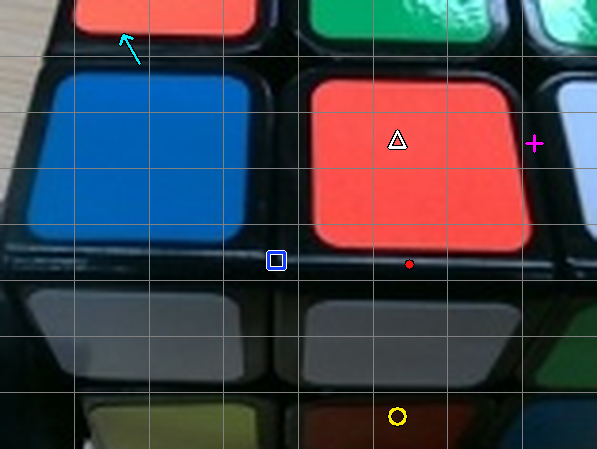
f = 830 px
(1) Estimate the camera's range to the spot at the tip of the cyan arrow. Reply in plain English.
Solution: The spot at the tip of the cyan arrow has a depth from the camera of 2.6 inches.
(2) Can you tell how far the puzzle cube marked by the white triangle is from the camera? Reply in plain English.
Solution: From where the picture was taken, the puzzle cube marked by the white triangle is about 2.4 inches away.
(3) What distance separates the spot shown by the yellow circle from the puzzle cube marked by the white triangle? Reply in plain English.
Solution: Taking depth into account, the spot shown by the yellow circle and the puzzle cube marked by the white triangle are 1.1 inches apart.
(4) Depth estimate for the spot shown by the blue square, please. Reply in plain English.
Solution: The distance from the camera to the spot shown by the blue square is 2.2 inches.
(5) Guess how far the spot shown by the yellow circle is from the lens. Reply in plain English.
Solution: The estimated depth of the spot shown by the yellow circle from the camera is 2.9 inches.
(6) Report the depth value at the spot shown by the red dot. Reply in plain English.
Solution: In this image, the depth of the spot shown by the red dot is roughly 2.2 inches.
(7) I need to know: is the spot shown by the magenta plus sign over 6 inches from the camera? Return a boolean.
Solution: False
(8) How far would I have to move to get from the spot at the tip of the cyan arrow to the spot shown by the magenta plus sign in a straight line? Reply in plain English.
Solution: The Euclidean distance from the spot at the tip of the cyan arrow to the spot shown by the magenta plus sign measures 1.3 inches.
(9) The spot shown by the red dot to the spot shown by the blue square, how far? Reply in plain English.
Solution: The segment joining the spot shown by the red dot and the spot shown by the blue square has a length of 0.4 inches.
